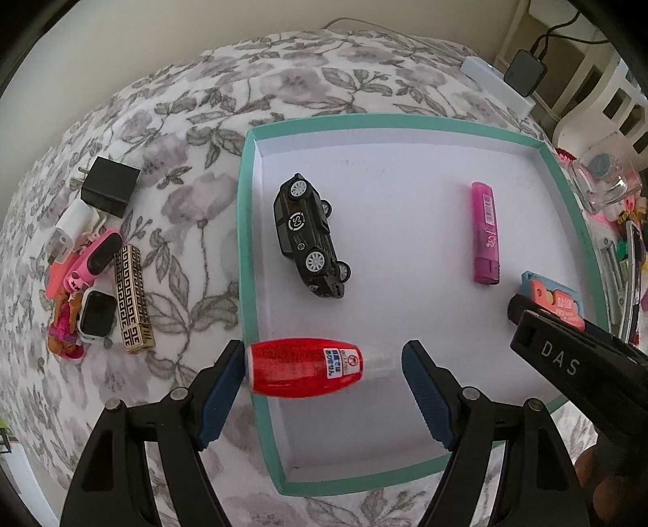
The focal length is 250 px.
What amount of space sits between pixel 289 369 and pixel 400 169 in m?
0.16

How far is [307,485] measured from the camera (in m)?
0.10

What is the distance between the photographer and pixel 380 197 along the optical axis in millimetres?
164

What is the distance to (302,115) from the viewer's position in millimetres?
190

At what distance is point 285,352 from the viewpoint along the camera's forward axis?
0.327 feet

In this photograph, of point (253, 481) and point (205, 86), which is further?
point (205, 86)

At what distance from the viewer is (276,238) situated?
160mm

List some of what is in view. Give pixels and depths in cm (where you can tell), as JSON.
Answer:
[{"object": "black toy car", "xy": [310, 237], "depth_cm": 12.4}, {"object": "pink lighter", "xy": [485, 231], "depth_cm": 14.5}, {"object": "small watch", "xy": [95, 316]}, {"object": "gold patterned lighter", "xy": [132, 298], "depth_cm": 13.9}, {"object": "clear cap", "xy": [379, 365]}, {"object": "white plug", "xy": [69, 229]}]

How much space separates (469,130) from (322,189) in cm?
14.4

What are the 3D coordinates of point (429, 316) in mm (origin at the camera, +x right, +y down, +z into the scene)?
(66, 23, 144)

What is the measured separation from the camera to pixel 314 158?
17.4 cm

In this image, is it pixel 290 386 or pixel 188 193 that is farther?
pixel 188 193

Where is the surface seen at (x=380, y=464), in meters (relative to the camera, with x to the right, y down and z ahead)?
(0.035, 0.114, 0.119)

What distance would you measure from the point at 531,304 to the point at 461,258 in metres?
0.06

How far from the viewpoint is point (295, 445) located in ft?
0.42

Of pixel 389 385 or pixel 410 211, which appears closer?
pixel 389 385

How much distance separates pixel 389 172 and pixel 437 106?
12.8 cm

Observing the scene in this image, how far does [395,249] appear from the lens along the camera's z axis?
15.5 centimetres
